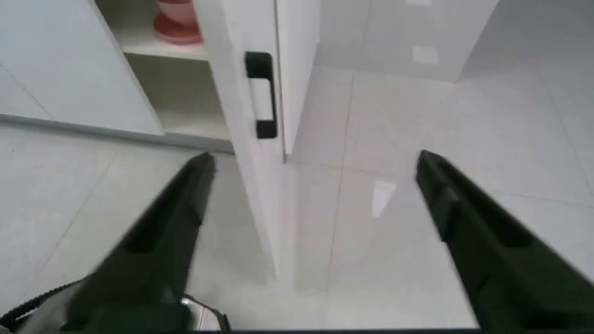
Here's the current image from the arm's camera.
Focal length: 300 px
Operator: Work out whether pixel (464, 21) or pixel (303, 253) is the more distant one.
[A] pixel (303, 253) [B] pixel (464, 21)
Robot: [B] pixel (464, 21)
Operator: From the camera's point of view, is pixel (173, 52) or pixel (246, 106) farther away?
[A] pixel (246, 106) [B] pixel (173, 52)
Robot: [B] pixel (173, 52)
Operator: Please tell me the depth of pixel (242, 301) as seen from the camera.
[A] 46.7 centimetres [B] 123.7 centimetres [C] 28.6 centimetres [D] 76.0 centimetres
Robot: [D] 76.0 centimetres
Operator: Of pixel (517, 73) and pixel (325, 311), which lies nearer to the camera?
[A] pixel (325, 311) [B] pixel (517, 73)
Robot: [A] pixel (325, 311)
